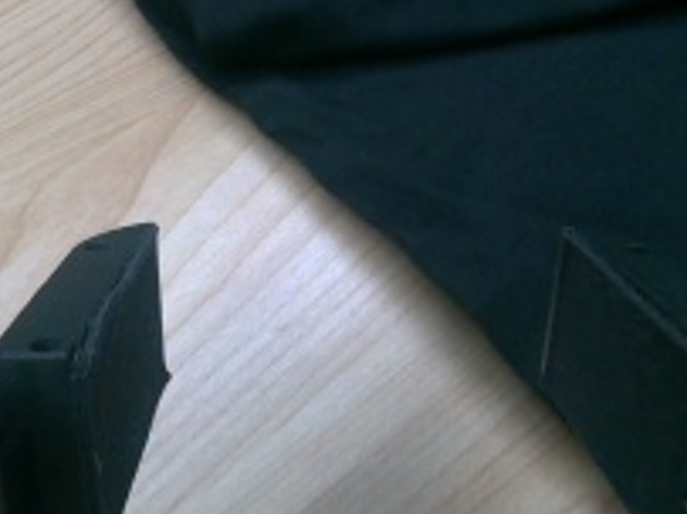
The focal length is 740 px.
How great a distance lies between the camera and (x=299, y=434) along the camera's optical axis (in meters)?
0.140

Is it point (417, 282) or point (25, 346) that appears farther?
point (417, 282)

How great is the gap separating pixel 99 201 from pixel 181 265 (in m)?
0.029

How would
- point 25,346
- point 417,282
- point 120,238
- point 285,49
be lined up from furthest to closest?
point 285,49 > point 417,282 > point 120,238 > point 25,346

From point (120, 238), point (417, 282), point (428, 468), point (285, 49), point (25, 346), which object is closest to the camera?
point (25, 346)

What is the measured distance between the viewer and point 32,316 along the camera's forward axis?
8.0 cm

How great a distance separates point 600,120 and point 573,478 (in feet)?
0.286

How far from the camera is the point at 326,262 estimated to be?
16.1 cm

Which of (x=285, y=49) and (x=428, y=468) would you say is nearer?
(x=428, y=468)

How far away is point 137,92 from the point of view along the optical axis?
191mm

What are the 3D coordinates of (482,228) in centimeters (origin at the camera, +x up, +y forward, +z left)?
(0.6, 16.3, -3.0)

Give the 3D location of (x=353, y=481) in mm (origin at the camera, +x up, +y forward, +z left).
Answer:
(-42, 135, -2)

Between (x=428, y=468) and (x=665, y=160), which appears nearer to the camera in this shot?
(x=428, y=468)

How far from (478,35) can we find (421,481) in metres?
0.114

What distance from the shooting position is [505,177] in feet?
0.558

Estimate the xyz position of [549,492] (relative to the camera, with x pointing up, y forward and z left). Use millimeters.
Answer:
(-42, 133, -37)

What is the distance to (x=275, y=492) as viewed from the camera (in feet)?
0.439

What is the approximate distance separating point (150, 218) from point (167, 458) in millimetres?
58

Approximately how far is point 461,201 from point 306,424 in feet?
0.201

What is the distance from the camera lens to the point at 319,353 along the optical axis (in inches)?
5.87

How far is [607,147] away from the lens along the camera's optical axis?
17.4 centimetres

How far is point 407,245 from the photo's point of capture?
16.0cm
